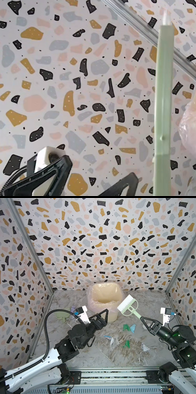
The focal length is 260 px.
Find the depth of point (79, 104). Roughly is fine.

35 in

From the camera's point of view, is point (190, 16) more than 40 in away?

no

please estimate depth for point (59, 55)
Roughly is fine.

36 in

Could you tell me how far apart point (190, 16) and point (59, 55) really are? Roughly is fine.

17 in

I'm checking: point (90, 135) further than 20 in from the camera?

yes

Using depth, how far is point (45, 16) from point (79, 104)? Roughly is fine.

11 in

